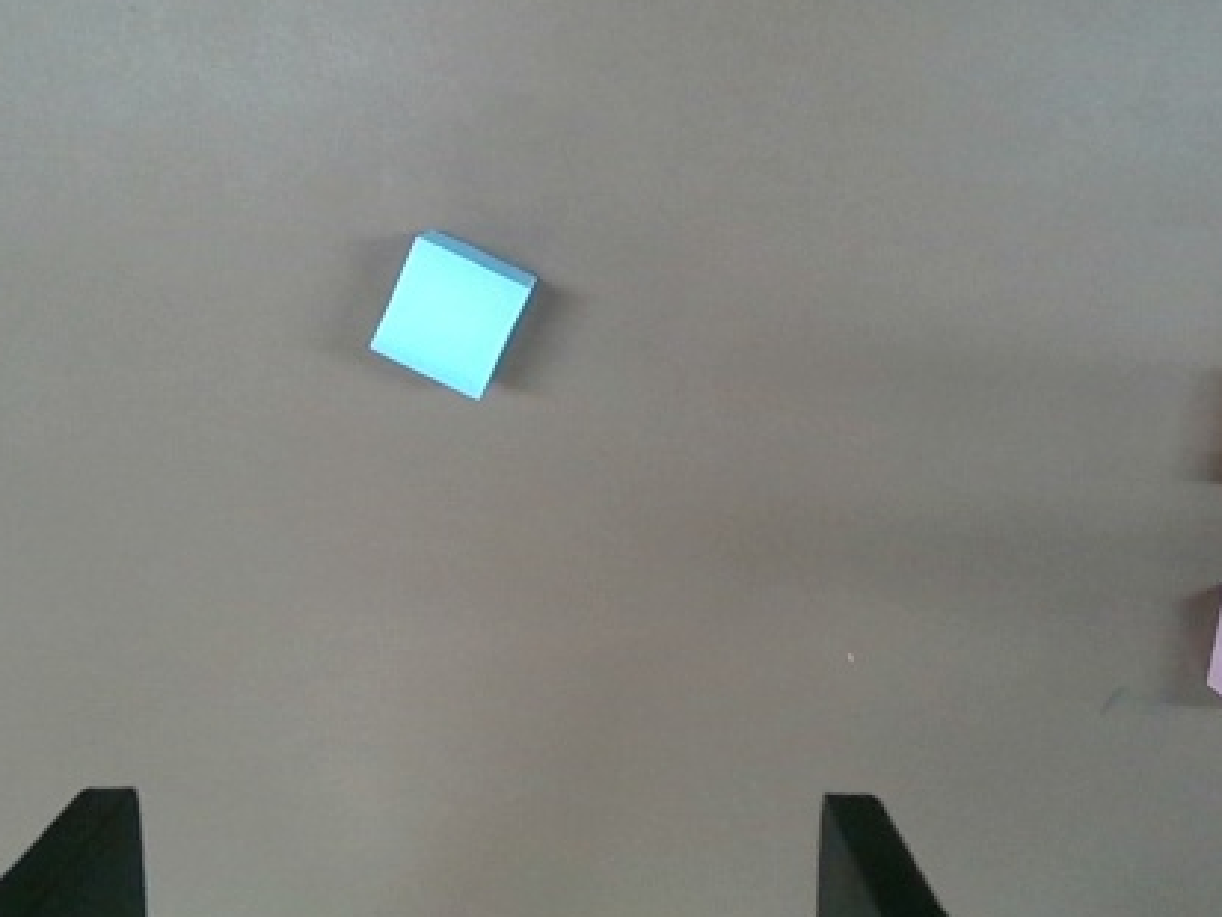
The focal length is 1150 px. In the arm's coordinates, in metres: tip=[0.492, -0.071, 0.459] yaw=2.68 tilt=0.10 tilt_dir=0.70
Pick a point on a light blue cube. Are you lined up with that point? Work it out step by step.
Light blue cube: pixel (446, 324)
Spot straight below the gripper: (566, 387)
Error right in the image: about -0.056 m
Error up in the image: about 0.040 m
Image right, in the arm's axes = (cos(yaw), sin(yaw)) = (cos(2.68), sin(2.68)) = (-0.895, 0.445)
Image up, in the arm's axes = (-sin(yaw), cos(yaw)) = (-0.445, -0.895)
Move = error right * image right + error up * image up = -0.056 * (-0.895, 0.445) + 0.040 * (-0.445, -0.895) = (0.032, -0.061) m
Target = tip + move = (0.492, -0.071) + (0.032, -0.061) = (0.524, -0.132) m
Length of the move = sqrt(0.032^2 + (-0.061)^2) = 0.069 m
Lined up (within 0.02 m)? 0.069 >= 0.02, so no
